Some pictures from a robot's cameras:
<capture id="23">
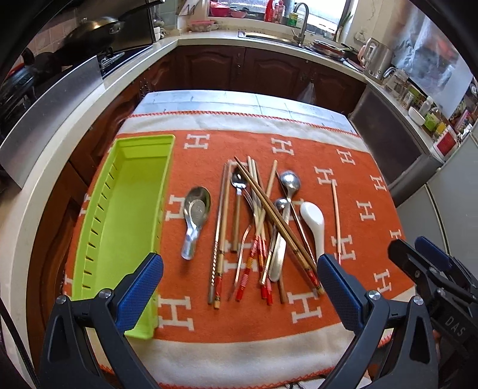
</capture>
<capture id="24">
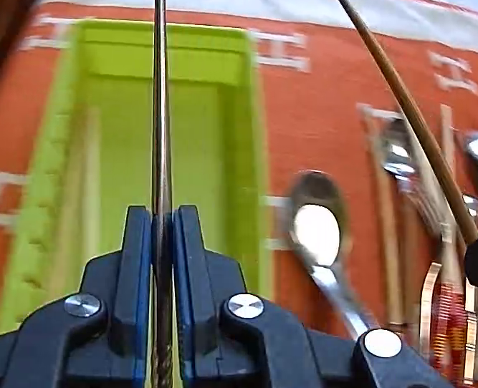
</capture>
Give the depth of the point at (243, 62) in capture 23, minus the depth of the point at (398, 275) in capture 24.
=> 48.9 centimeters
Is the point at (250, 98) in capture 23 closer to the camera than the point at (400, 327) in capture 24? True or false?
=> False
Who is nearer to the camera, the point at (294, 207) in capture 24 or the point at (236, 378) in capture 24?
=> The point at (236, 378) in capture 24
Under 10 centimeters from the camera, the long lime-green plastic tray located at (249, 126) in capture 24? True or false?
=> False
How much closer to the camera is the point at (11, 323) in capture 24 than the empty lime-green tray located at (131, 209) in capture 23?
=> 8.0 centimeters
